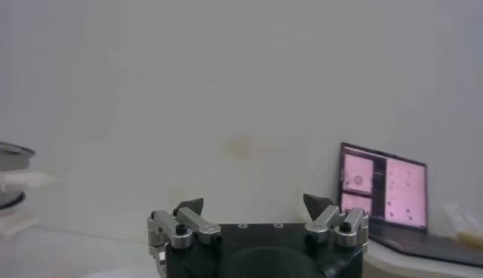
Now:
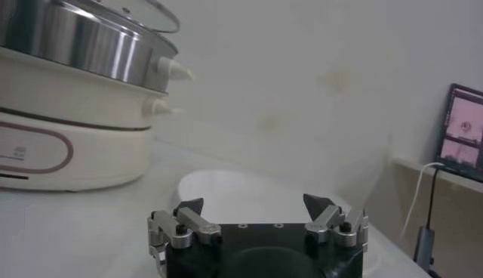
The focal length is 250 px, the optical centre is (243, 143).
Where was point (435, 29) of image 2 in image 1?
[320, 98]
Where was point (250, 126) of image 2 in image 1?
[156, 200]
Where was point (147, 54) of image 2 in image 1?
out of view
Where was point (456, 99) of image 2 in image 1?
[347, 156]
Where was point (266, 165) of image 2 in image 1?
hidden
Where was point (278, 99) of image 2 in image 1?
[183, 170]
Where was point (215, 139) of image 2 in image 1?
[117, 218]
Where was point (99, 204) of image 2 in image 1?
out of view
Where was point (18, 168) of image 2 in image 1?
out of view
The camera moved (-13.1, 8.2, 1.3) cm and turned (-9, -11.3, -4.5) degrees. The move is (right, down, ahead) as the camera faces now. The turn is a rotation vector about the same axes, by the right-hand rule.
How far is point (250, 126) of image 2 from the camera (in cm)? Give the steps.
Match in image 1: (156, 200)
Lens distortion: small
With the camera's turn undone = (156, 200) rotated by (9, 11.3, 4.5) degrees = (207, 153)
Shift in x = 207 - 250 = -43 px
Pixels from centre = 207 - 243 = -36 px
Depth = (focal length · move right - pixels from centre · move ahead) / shift = (250 · (-13.1) - (-36) · 1.3) / (-43) = (-3275 - (-46.8)) / (-43) = -3228.2 / (-43) = 75.1 cm
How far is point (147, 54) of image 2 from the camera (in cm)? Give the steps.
Match in image 1: out of view, so can't triangulate
Depth ≈ 32.6 cm
